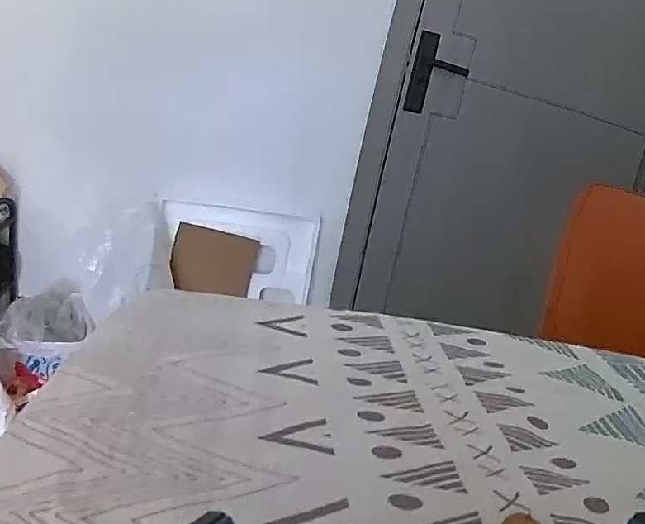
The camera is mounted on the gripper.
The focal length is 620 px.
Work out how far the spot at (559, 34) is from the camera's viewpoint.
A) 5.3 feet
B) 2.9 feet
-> A
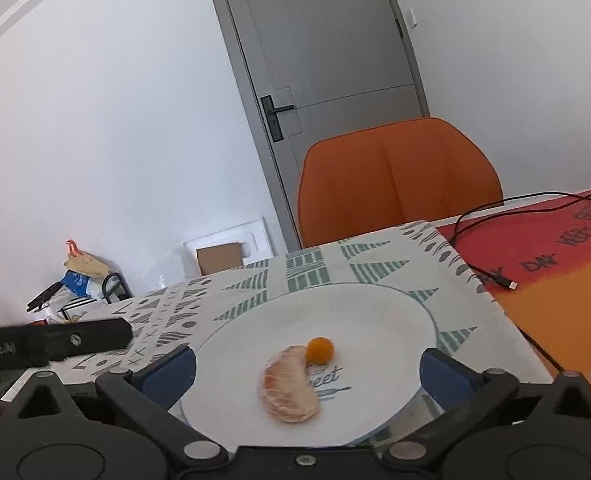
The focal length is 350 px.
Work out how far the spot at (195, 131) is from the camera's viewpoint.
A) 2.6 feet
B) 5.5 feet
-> B
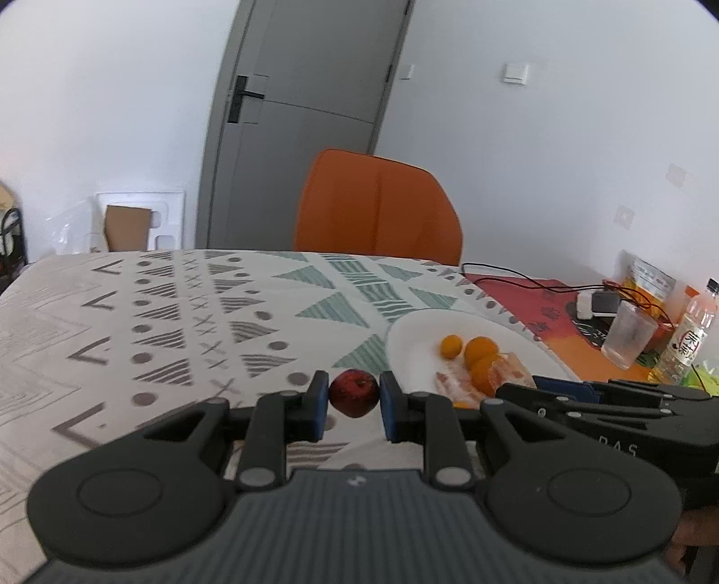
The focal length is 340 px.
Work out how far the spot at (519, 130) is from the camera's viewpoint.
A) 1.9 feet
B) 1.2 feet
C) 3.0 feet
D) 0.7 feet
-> C
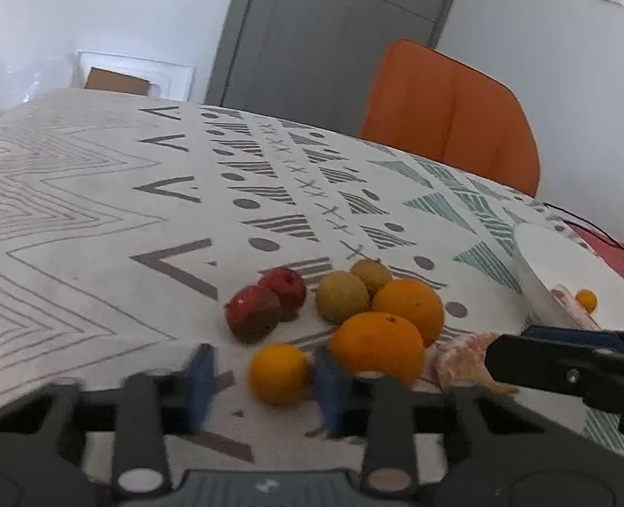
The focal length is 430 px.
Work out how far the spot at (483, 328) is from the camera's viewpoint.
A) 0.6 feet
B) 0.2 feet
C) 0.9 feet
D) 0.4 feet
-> C
